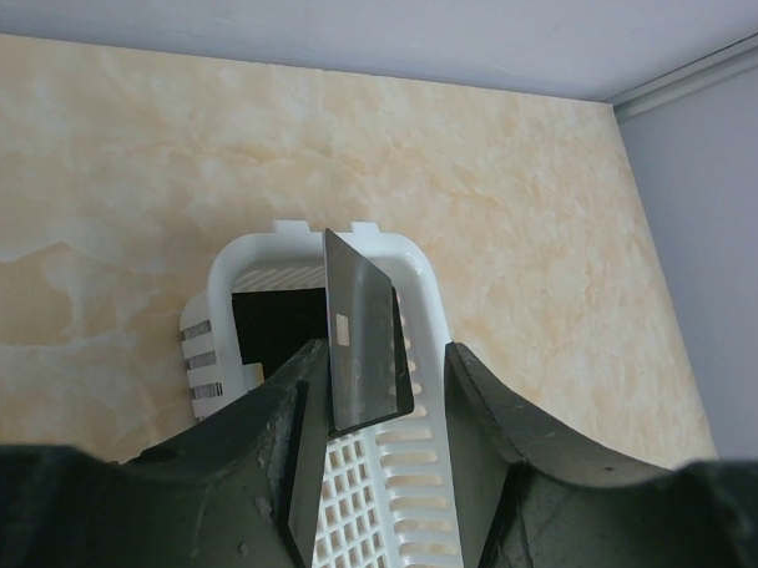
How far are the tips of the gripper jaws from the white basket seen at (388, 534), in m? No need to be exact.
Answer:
0.12 m.
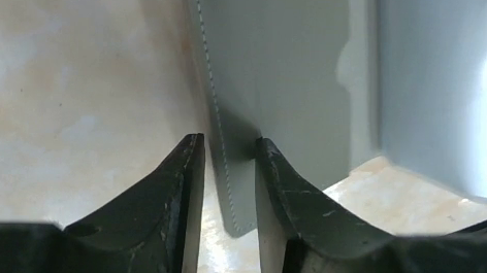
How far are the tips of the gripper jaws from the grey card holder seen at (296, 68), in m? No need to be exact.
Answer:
0.04 m.
